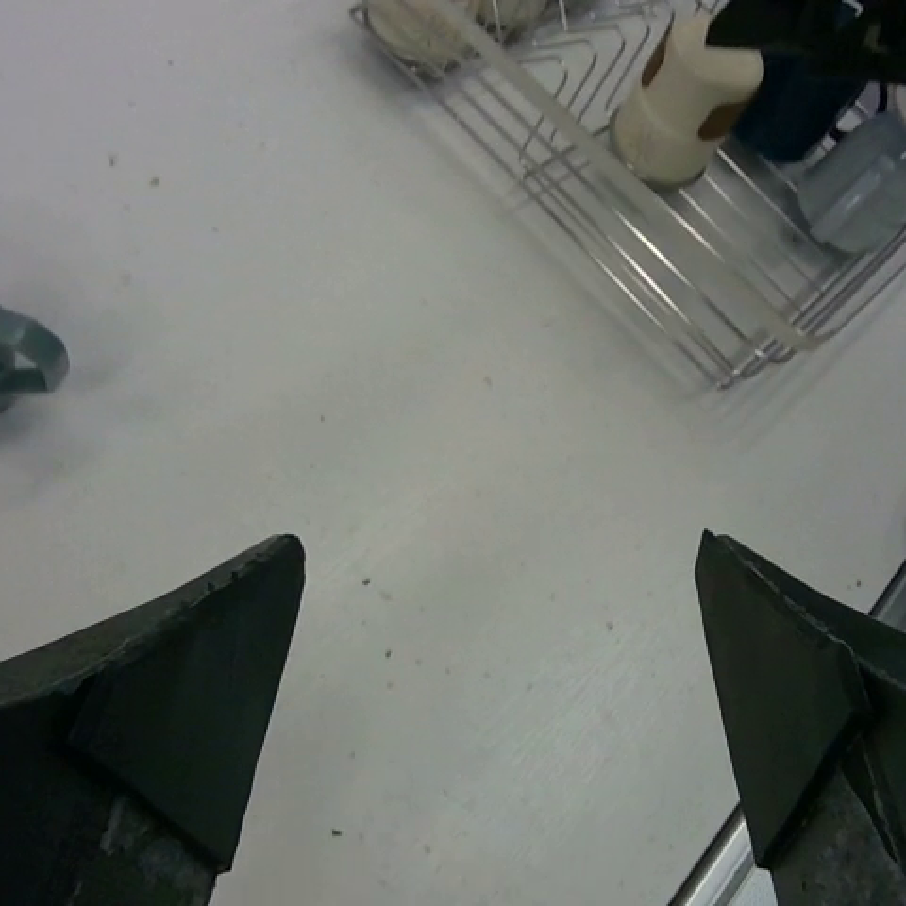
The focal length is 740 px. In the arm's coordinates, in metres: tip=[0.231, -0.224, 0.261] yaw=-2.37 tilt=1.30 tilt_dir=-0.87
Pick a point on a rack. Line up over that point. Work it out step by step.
Rack: pixel (723, 278)
Going straight down, the gripper lands at: (380, 720)
Offset right in the picture ≈ 0.156 m
Offset up in the picture ≈ 0.223 m
Picture right, in the arm's axes = (cos(yaw), sin(yaw)) = (cos(-2.37), sin(-2.37)) = (-0.717, -0.697)
Picture up, in the arm's axes = (-sin(yaw), cos(yaw)) = (0.697, -0.717)
Move = offset right × picture right + offset up × picture up = 0.156 × (-0.717, -0.697) + 0.223 × (0.697, -0.717) = (0.044, -0.269) m
Target = tip + move = (0.231, -0.224) + (0.044, -0.269) = (0.275, -0.493) m
Length of the move = √(0.044² + (-0.269)²) = 0.273 m
Lined up to begin with (within 0.02 m)? 0.273 ≥ 0.02, so no
